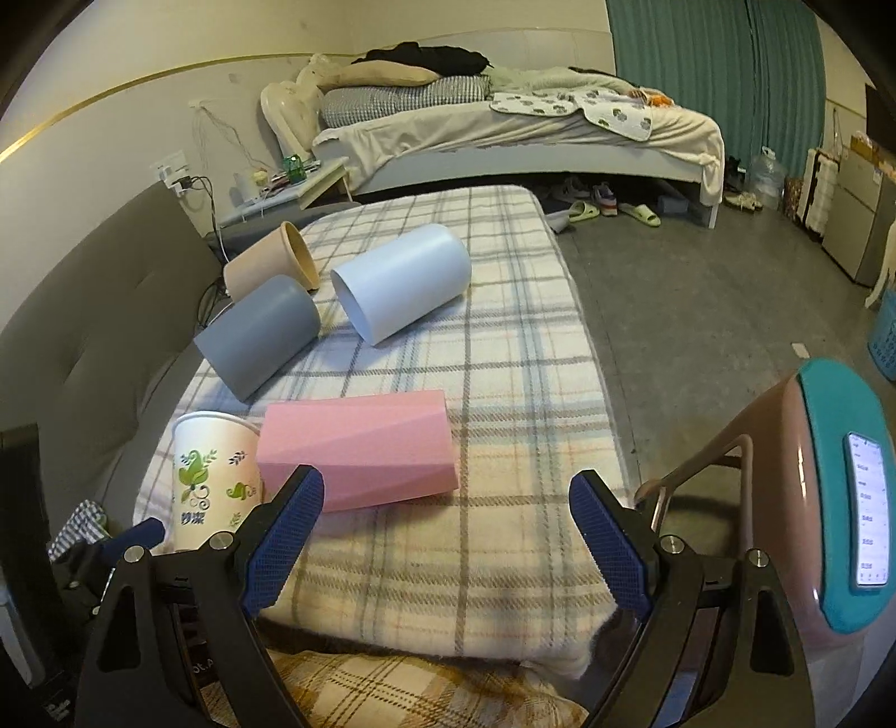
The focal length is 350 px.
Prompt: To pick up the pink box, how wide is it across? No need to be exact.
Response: roughly 0.06 m

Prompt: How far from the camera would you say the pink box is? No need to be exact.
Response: roughly 0.15 m

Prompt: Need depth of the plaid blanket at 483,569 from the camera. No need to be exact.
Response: roughly 0.15 m

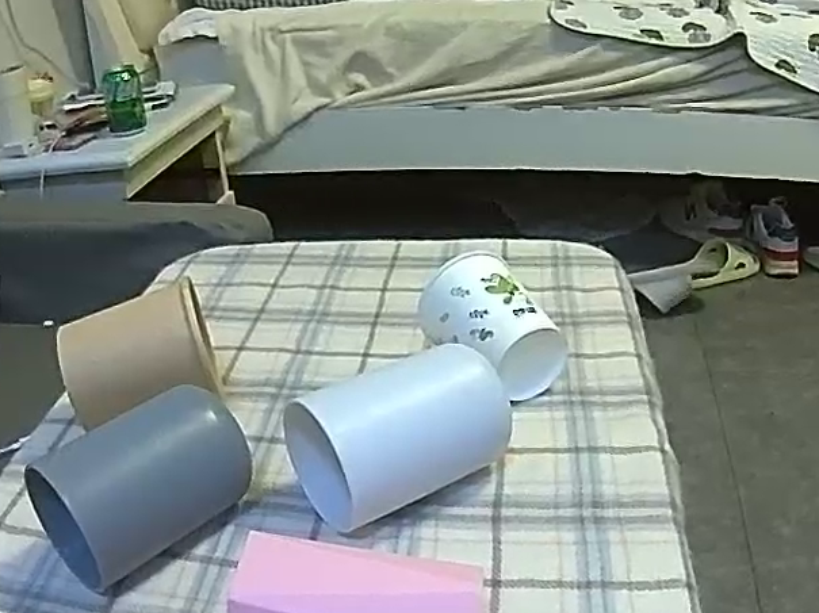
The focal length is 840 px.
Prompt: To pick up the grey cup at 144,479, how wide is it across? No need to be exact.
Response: roughly 0.07 m

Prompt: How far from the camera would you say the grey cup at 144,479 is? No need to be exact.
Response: roughly 0.38 m

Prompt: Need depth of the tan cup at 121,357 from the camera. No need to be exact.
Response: roughly 0.47 m

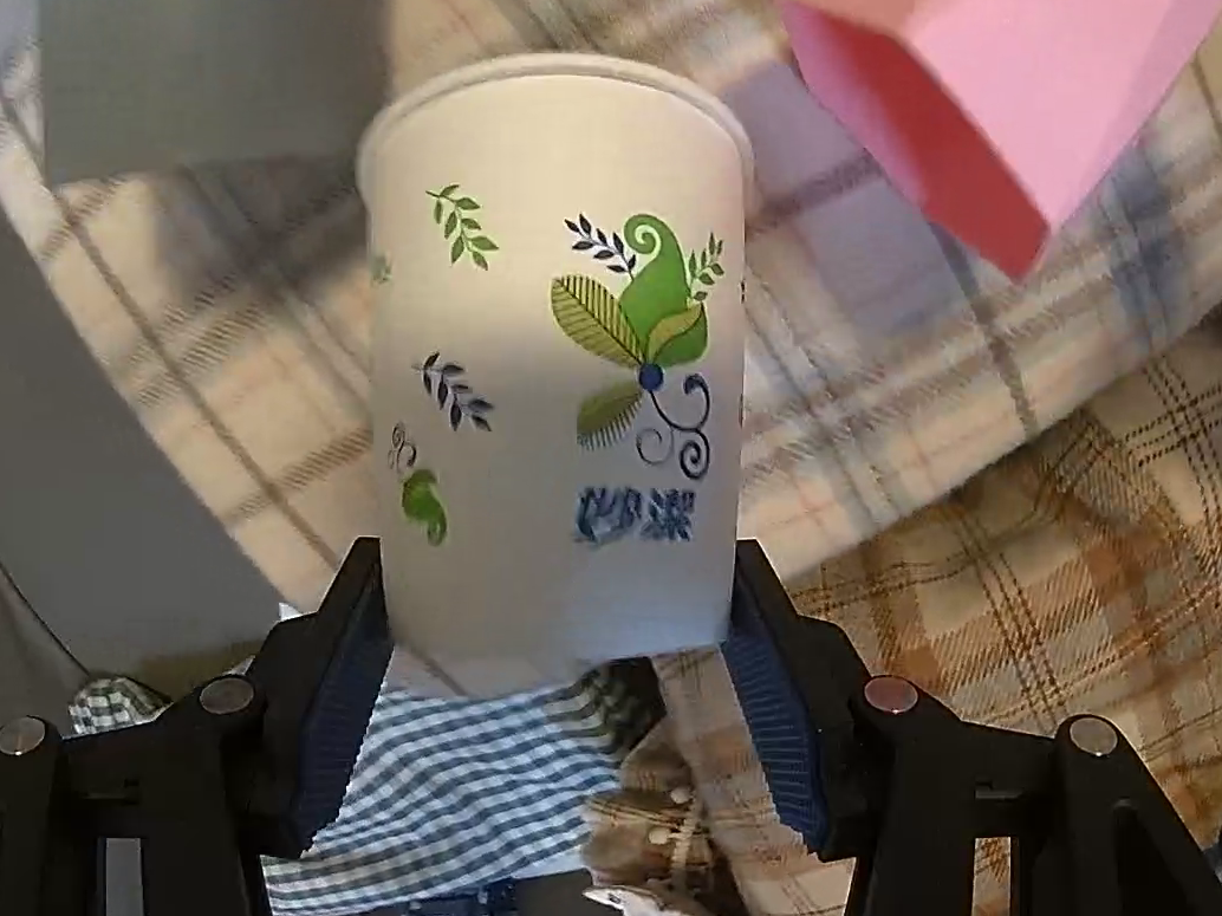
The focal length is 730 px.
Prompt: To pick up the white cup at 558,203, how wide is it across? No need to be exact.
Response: roughly 0.05 m

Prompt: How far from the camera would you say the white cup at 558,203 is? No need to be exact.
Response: roughly 0.09 m

